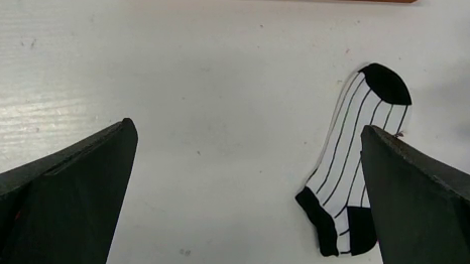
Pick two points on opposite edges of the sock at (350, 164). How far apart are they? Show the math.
Real size ≈ 20.1 cm
Endpoints: (326, 255), (377, 64)
Apparent size = √((377 - 326)² + (255 - 64)²) = 198 px
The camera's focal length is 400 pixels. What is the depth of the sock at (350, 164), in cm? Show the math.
Distance = focal length · real size / apparent size = 400 · 20.1 / 198 = 40.6 cm
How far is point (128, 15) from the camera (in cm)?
35.5
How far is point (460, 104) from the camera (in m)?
0.489
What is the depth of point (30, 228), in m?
0.083
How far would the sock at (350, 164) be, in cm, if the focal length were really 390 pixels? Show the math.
Distance = focal length · real size / apparent size = 390 · 20.1 / 198 = 39.6 cm
